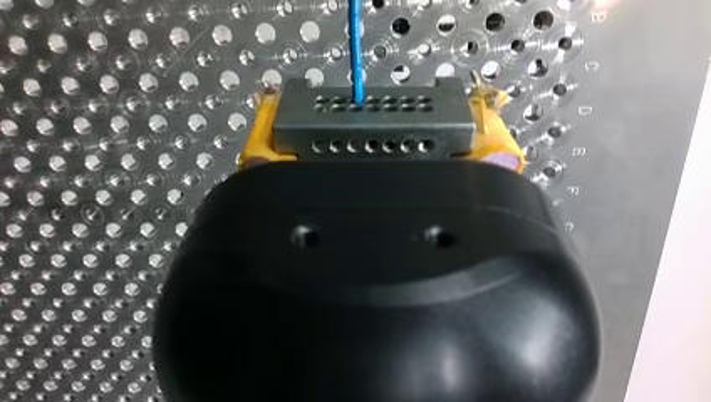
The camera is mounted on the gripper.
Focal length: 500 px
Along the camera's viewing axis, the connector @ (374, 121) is 12 centimeters out.
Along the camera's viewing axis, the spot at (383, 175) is 9 centimeters out.
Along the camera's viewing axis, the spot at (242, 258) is 7 centimeters out.
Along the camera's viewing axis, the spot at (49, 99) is 25 centimeters out.
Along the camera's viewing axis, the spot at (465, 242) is 8 centimeters out.
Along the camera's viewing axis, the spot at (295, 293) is 7 centimeters out.
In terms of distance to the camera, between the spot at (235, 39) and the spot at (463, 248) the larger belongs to the spot at (235, 39).
